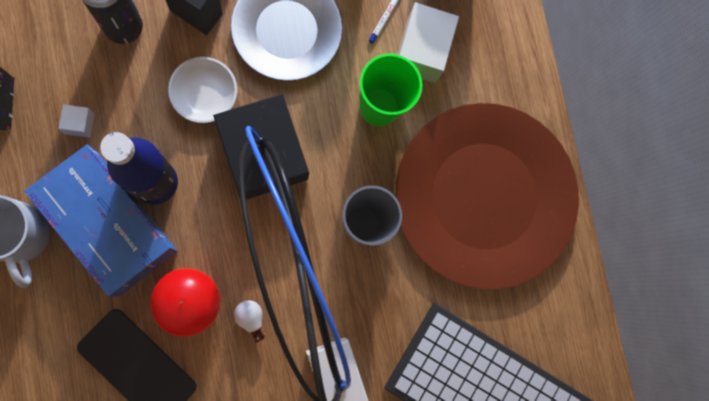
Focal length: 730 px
- the cup at pixel (x=388, y=88) distance from the mug at pixel (x=14, y=234): 52.3 centimeters
- the cup at pixel (x=388, y=88) range from camera: 99.6 centimeters
- straight-line distance the box at pixel (x=428, y=40) to the phone at pixel (x=134, y=361): 56.2 centimeters
